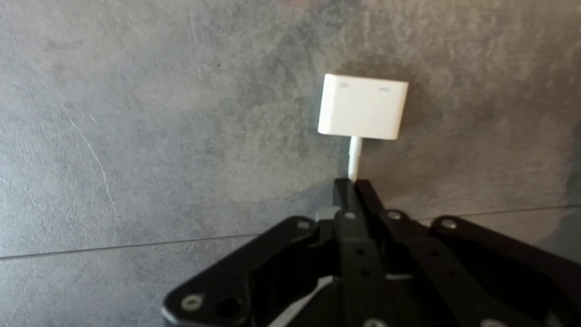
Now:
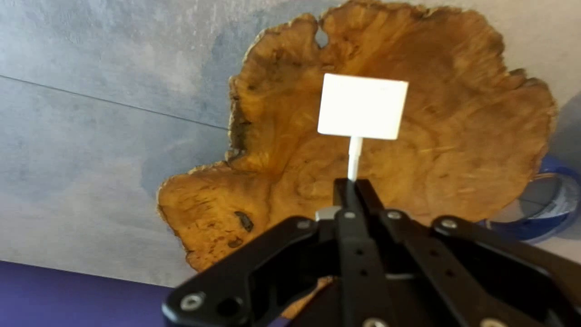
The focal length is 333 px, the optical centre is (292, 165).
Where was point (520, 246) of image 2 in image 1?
on the gripper
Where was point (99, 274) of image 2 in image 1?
out of view
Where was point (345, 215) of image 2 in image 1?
on the gripper
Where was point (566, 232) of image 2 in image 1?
out of view
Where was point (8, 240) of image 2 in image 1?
out of view
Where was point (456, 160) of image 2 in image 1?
out of view
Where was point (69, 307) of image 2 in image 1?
out of view
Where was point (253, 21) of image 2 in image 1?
out of view
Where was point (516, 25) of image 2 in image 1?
out of view
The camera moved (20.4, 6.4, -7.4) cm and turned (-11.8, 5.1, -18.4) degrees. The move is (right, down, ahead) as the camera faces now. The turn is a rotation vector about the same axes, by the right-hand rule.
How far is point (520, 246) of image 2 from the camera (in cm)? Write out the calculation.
Match in image 1: it moves with the camera, so can't triangulate
Depth: about 10.8 cm
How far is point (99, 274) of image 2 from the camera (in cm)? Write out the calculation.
Match in image 1: out of view, so can't triangulate
Depth: about 38.4 cm
